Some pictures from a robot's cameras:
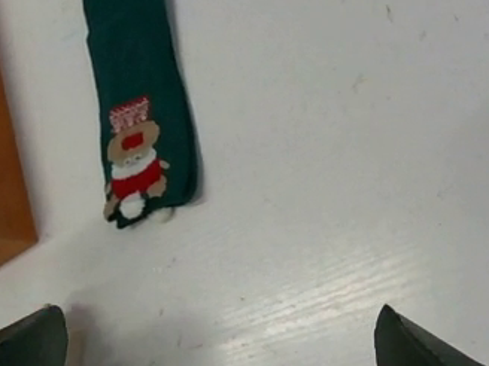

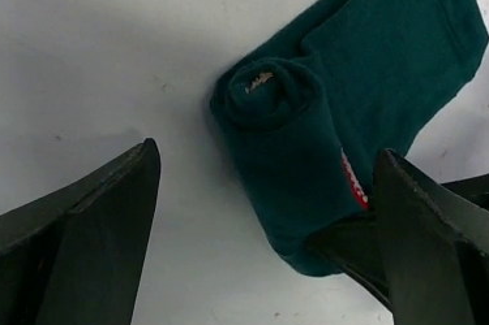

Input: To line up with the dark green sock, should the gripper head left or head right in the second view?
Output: right
